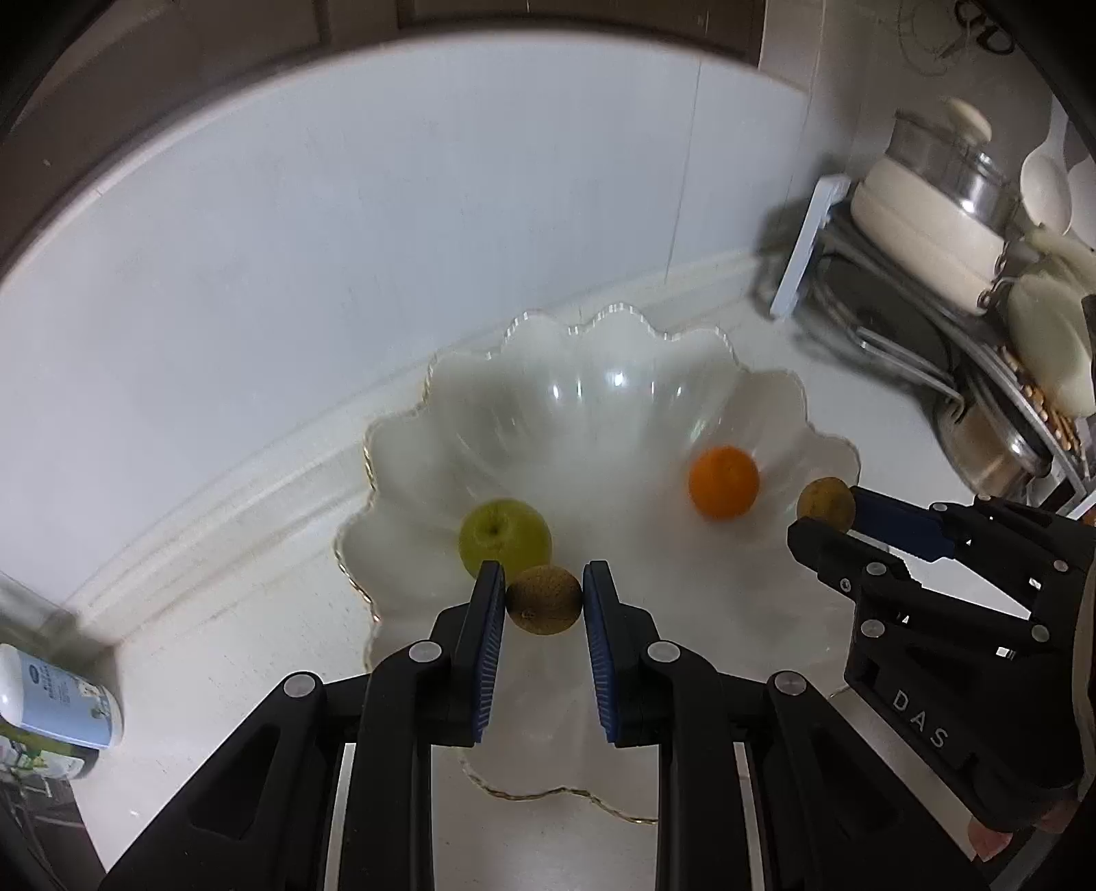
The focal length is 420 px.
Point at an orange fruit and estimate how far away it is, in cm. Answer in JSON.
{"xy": [725, 480], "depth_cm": 22.9}
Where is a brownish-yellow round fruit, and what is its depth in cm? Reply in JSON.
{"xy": [546, 595], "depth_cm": 11.5}
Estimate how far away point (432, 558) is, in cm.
21.7
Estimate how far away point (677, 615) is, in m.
0.220
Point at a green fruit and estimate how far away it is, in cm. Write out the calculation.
Position in the image: (504, 530)
Opposite edges: (458, 538), (551, 538)
Apparent size = 551 - 458 = 93 px
Real size ≈ 4.6 cm
Depth = focal length · real size / apparent size = 420 · 4.6 / 93 = 20.8 cm
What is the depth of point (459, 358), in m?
0.242
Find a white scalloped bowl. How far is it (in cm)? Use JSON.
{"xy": [588, 422], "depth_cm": 28.3}
